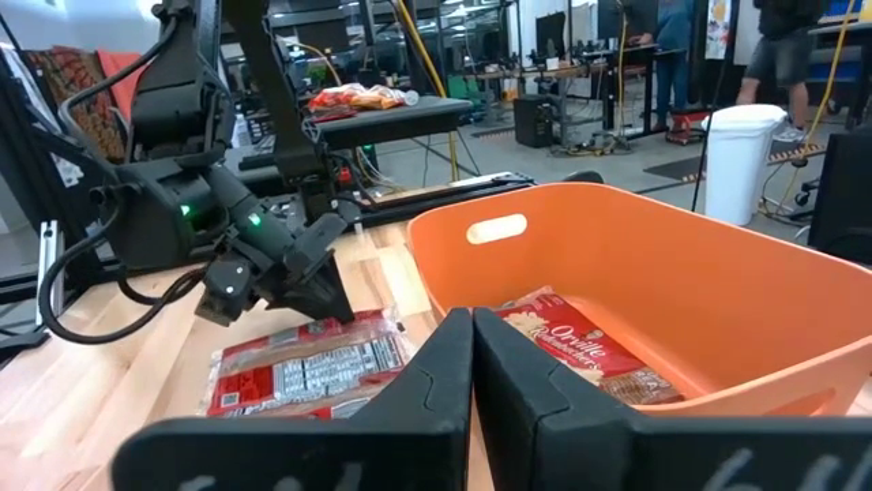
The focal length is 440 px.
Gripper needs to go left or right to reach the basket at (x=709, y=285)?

right

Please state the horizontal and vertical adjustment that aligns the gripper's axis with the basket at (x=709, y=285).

right: 17.5 cm, down: 7.3 cm

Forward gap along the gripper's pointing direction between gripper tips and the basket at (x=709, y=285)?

17.3 cm

